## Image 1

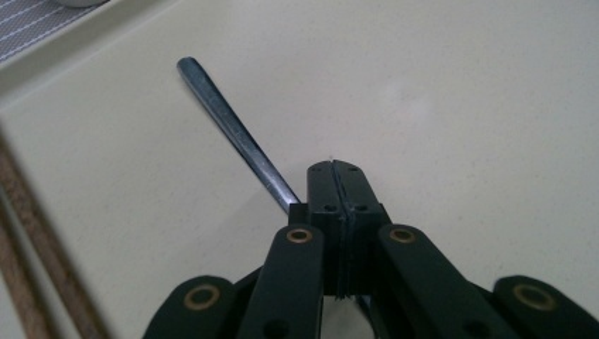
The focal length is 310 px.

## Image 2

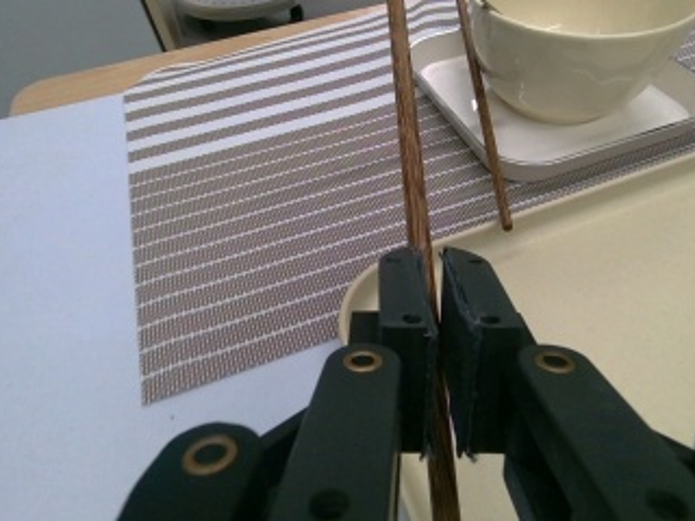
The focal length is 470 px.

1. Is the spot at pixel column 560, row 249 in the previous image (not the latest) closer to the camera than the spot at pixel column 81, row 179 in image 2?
Yes
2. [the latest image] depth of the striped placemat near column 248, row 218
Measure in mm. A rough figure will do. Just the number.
252
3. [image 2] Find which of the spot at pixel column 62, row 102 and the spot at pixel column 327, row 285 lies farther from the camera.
spot at pixel column 62, row 102
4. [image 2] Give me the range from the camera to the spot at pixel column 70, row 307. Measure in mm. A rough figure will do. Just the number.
227
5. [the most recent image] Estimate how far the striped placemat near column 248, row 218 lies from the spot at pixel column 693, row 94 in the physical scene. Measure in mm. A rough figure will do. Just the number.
268
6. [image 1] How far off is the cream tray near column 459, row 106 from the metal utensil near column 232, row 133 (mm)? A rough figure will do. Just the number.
98
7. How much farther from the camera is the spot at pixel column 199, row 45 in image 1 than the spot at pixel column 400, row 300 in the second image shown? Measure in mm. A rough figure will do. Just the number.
68
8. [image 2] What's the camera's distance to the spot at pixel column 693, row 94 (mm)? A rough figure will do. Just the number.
263
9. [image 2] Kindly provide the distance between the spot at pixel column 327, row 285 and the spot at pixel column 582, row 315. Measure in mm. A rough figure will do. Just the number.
112
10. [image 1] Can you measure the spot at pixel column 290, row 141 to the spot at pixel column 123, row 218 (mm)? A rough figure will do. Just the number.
70
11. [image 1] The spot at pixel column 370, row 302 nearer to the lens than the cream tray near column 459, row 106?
Yes
